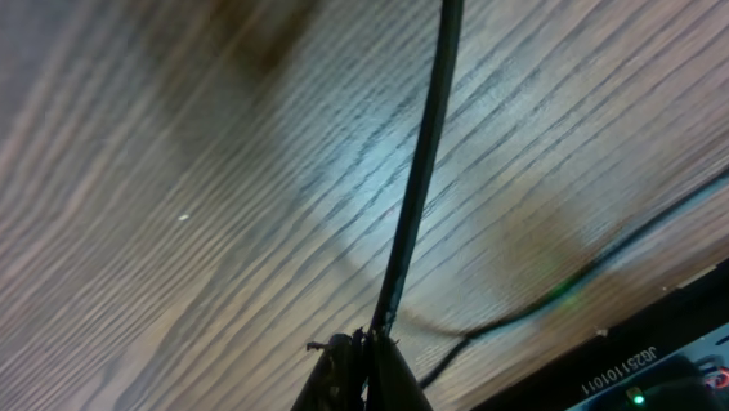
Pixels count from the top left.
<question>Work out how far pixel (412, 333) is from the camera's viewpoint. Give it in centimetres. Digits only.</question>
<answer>21.0</answer>
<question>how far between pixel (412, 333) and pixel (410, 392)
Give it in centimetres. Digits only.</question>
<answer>14.9</answer>
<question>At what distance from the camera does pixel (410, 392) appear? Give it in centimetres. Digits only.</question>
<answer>6.6</answer>
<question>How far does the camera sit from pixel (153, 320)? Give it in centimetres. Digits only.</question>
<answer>17.2</answer>
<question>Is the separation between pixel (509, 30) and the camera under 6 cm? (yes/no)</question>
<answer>no</answer>
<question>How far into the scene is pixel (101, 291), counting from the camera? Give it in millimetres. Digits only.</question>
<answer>158</answer>
